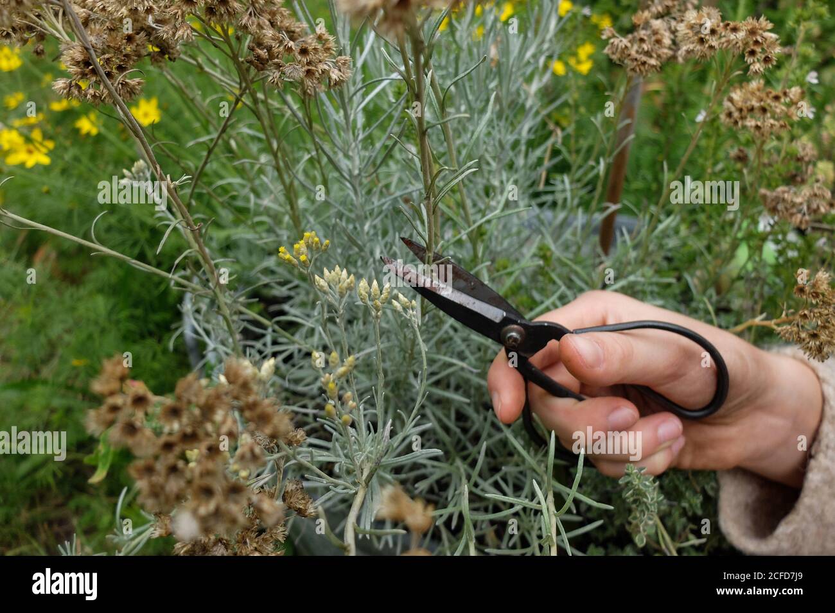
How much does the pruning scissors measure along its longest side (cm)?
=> 17.3
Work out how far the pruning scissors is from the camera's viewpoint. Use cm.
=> 42.8
